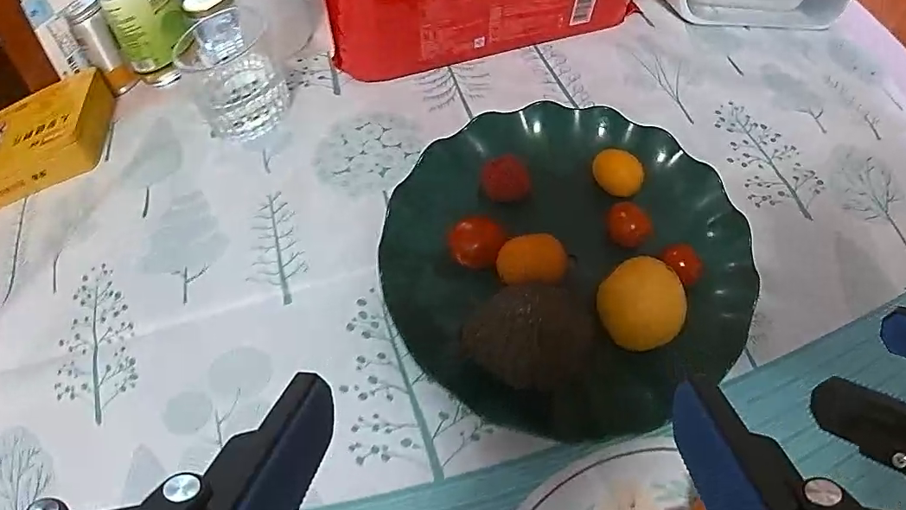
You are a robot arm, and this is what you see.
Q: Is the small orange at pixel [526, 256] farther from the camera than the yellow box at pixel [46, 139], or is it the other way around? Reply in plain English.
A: Of the pair the small orange at pixel [526, 256] and the yellow box at pixel [46, 139], the one farther out is the yellow box.
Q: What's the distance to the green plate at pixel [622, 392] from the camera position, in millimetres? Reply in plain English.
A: Relative to the camera, the green plate at pixel [622, 392] sits at a depth of 292 millimetres.
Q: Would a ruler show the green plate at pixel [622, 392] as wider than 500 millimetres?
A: No
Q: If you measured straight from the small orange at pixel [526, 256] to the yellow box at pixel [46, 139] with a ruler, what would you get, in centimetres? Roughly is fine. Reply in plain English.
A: A string stretched from the small orange at pixel [526, 256] to the yellow box at pixel [46, 139] would measure 44 centimetres.
